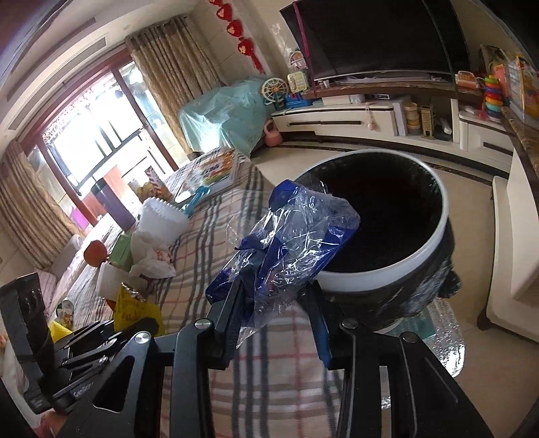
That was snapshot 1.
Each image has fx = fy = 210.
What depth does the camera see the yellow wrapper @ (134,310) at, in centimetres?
15.1 centimeters
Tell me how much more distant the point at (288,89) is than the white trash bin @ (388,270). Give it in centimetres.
142.3 centimeters
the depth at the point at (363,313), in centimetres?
14.1 centimeters
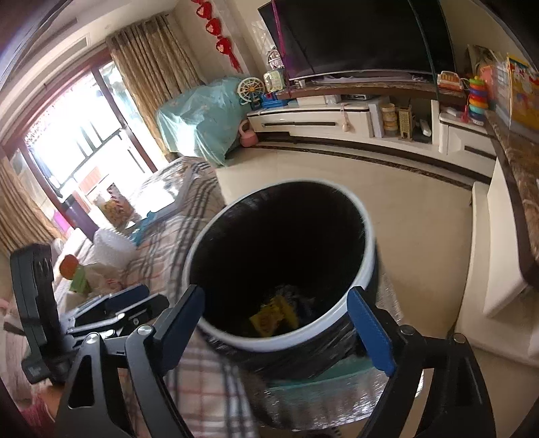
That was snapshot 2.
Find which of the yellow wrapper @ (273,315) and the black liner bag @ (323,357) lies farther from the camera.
the yellow wrapper
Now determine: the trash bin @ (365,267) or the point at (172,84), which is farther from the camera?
the point at (172,84)
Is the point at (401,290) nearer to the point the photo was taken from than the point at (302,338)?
no
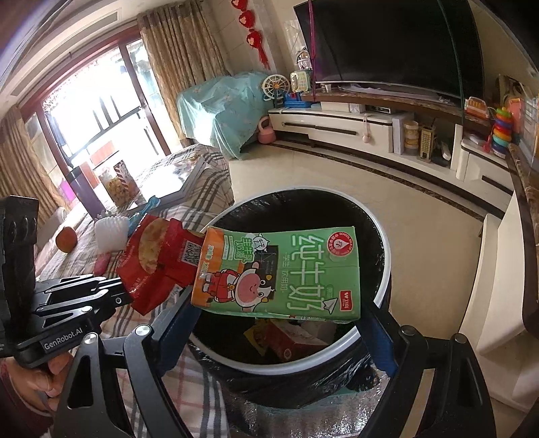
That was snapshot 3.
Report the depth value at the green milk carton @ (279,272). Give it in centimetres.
10.1 centimeters
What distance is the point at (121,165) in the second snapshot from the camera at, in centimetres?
296.3 centimeters
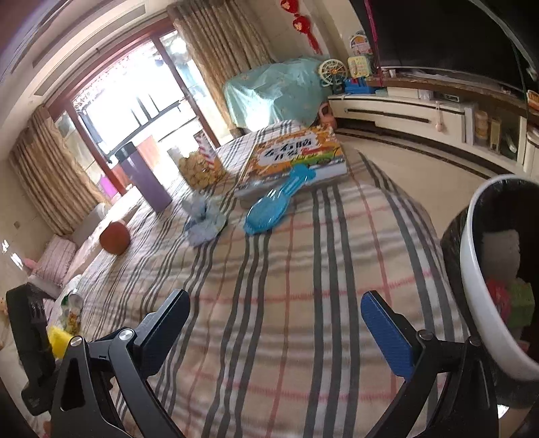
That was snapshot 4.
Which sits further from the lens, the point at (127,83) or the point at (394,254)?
the point at (127,83)
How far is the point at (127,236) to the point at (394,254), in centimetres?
54.2 centimeters
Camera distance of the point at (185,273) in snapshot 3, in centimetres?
13.4 centimeters
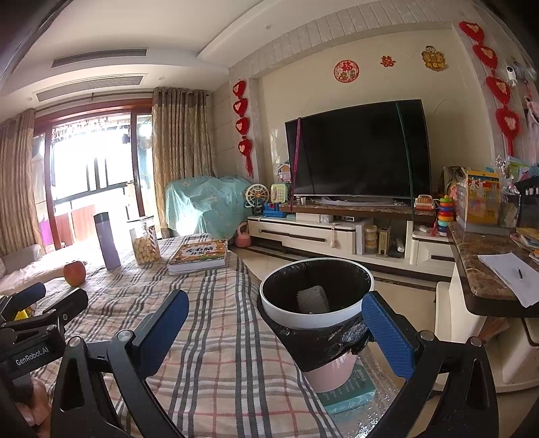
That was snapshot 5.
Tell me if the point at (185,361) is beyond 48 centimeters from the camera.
no
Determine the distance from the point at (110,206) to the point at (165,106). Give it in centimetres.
220.8 centimeters
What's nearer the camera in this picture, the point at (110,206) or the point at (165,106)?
the point at (165,106)
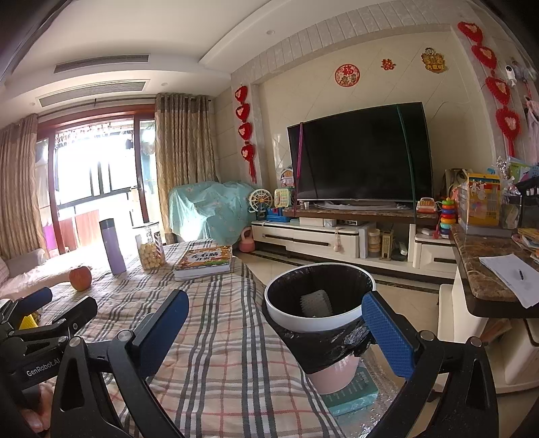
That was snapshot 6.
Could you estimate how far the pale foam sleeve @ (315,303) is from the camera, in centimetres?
40.6 centimeters
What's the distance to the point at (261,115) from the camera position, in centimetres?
217.0 centimeters
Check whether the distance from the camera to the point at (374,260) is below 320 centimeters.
yes
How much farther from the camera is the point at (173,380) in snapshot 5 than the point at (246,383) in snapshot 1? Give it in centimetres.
4.9 centimeters
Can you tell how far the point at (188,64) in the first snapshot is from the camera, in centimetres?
183.3 centimeters
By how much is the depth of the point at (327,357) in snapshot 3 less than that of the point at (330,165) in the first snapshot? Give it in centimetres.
16.9 centimeters
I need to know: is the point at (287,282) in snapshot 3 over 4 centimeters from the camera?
yes
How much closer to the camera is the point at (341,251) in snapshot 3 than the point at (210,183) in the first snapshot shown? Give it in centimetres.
30.4 centimeters
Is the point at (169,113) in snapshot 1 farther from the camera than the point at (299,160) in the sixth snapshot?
yes
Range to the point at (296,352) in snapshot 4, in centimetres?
13.1 centimeters
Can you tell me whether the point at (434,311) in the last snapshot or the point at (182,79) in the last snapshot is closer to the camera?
the point at (434,311) in the last snapshot
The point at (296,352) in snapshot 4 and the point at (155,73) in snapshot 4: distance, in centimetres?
396.4 centimeters
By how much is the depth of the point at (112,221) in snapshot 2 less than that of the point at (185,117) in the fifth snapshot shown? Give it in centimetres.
193.7 centimeters
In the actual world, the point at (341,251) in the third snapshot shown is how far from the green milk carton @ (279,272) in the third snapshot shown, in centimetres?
3.3 centimeters
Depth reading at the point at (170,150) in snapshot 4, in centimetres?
36.9 centimeters
